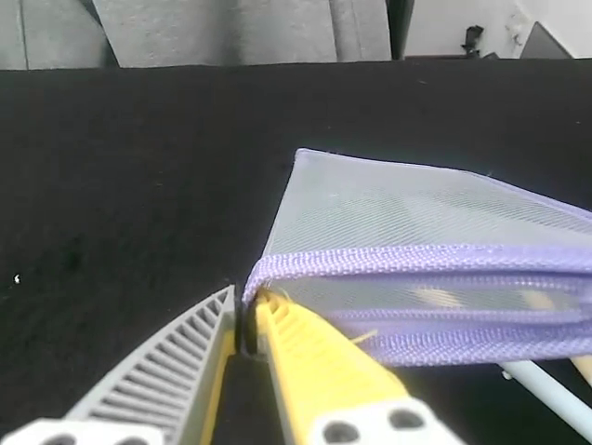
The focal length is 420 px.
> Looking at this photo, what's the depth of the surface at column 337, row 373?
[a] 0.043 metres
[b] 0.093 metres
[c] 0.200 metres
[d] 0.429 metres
b
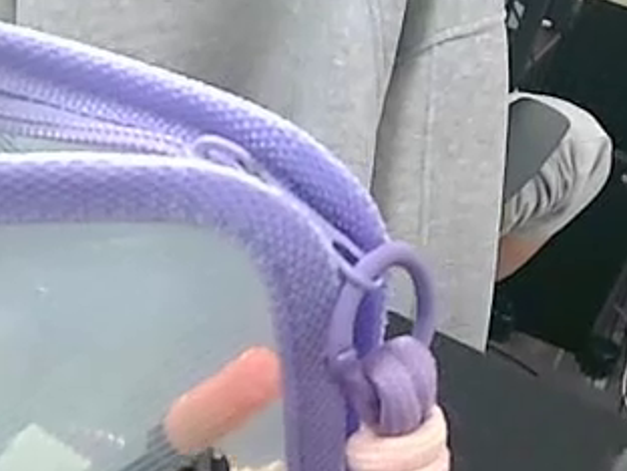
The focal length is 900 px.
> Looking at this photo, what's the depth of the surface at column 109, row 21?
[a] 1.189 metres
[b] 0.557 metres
b
